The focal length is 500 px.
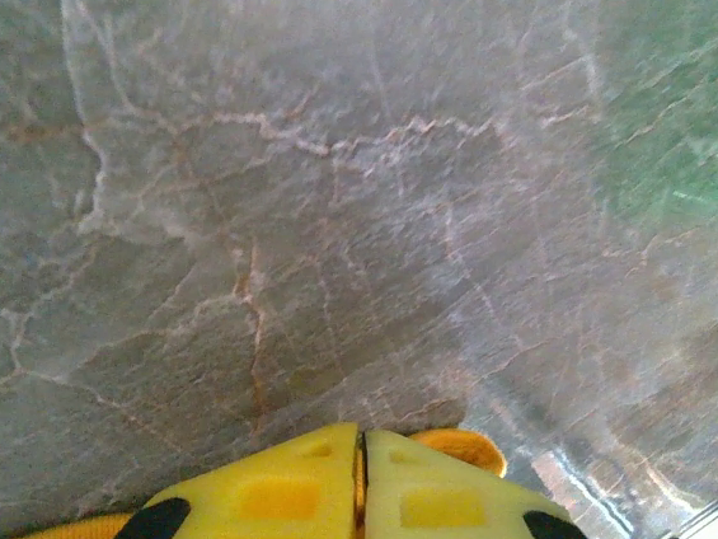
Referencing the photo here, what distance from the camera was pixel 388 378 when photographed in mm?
107

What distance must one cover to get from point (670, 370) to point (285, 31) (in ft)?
0.640

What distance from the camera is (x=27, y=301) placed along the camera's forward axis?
6.3cm

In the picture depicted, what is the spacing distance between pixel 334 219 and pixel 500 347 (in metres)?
0.064

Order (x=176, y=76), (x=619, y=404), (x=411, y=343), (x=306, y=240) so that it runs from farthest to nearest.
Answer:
1. (x=619, y=404)
2. (x=411, y=343)
3. (x=306, y=240)
4. (x=176, y=76)

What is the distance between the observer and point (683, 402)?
221 millimetres

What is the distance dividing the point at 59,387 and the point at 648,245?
137 mm

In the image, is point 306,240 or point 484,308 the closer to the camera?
point 306,240

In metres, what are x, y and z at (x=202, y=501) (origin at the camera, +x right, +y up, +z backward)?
(-0.021, -0.031, -0.066)

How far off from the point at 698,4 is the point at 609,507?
0.246 m

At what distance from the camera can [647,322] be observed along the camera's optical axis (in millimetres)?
157

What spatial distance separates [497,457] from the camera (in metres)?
0.131

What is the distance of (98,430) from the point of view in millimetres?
78

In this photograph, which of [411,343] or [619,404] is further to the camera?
[619,404]

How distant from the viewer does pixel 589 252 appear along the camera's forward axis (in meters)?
0.120

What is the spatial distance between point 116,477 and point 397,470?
4.9cm

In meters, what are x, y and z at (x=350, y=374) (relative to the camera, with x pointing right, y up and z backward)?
(-0.002, -0.021, -0.101)

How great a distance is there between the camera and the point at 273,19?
6.0 cm

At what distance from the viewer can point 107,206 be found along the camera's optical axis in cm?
6.2

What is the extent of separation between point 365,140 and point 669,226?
10.0cm

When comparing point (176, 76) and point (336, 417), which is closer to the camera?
point (176, 76)

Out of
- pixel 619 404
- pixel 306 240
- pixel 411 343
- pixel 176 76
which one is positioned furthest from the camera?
pixel 619 404

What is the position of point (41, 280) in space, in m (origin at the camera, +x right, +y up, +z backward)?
(-0.040, -0.001, -0.062)
